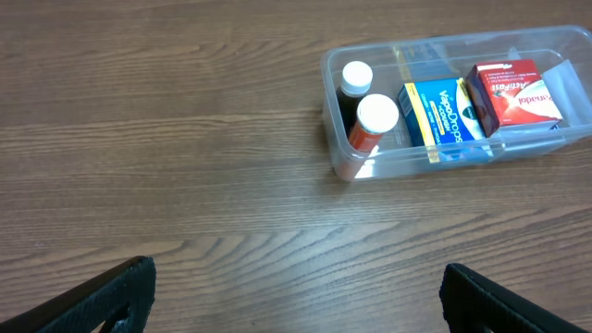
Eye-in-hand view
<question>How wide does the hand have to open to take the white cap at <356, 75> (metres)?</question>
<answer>0.027 m</answer>
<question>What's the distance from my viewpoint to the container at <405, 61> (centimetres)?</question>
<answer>35.3 cm</answer>
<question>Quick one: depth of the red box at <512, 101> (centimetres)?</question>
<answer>33.8 cm</answer>
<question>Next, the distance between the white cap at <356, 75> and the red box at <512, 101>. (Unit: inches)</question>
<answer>7.7 in</answer>
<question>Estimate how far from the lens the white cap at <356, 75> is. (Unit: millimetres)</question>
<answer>290 mm</answer>
